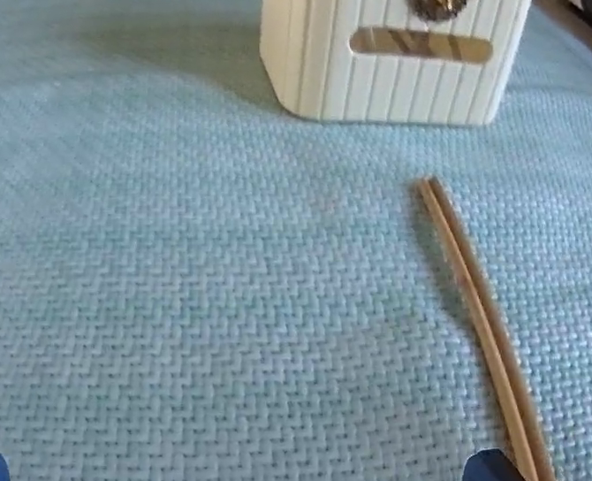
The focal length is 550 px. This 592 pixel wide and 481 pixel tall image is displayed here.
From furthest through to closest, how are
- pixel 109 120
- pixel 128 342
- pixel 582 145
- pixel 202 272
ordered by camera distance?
pixel 582 145 > pixel 109 120 > pixel 202 272 > pixel 128 342

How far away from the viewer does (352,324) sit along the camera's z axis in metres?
0.226

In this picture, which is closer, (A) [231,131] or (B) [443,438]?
(B) [443,438]

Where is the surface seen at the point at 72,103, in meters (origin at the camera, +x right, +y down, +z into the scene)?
(-0.146, -0.094, 0.334)

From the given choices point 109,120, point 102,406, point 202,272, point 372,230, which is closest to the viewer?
point 102,406

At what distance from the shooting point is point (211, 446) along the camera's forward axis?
17.8 centimetres

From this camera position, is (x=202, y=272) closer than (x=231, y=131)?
Yes

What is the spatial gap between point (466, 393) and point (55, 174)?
0.770 ft

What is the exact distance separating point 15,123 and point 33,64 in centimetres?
9.1

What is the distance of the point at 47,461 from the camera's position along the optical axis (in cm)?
16.4

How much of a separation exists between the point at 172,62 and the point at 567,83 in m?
0.360

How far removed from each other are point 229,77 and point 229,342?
226mm

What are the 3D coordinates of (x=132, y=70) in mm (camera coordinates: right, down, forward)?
(-116, -126, 373)

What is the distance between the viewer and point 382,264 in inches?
9.95

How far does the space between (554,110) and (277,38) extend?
0.238 m

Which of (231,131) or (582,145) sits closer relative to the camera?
(231,131)

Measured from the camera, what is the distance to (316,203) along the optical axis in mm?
280

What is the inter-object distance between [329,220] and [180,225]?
0.073 metres

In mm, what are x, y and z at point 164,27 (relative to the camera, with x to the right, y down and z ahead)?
(-108, -186, 438)

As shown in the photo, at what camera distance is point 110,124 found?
0.320 meters

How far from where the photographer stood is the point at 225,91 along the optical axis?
359 millimetres

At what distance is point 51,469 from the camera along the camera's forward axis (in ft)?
0.533

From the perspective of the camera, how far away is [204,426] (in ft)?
0.603
